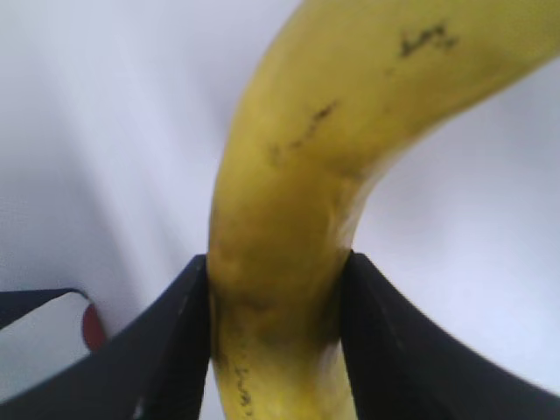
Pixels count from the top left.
Measure how far the spot at pixel <311, 312> and the banana located at <298, 175> are from each other. Answer: From the spot at pixel <311, 312> to the banana located at <298, 175> it is 0.037 m.
What is the distance between the camera and the banana located at <298, 175>? Answer: From the lens, the banana located at <298, 175> is about 0.086 m away.
Tell which is farther away: the spot at pixel <248, 58> or the spot at pixel <311, 312>. Answer: Of the pair the spot at pixel <248, 58> and the spot at pixel <311, 312>, the one farther out is the spot at pixel <248, 58>.
Based on this photo, what's the distance between the spot at pixel <248, 58> and the spot at pixel <400, 222>? Answer: The distance from the spot at pixel <248, 58> to the spot at pixel <400, 222> is 0.084 m.
distance the spot at pixel <457, 290> and the spot at pixel <136, 227> Answer: The spot at pixel <457, 290> and the spot at pixel <136, 227> sit about 0.141 m from each other.
Range to the spot at pixel <136, 227>? Answer: The camera's distance to the spot at pixel <136, 227> comes out to 0.202 m.
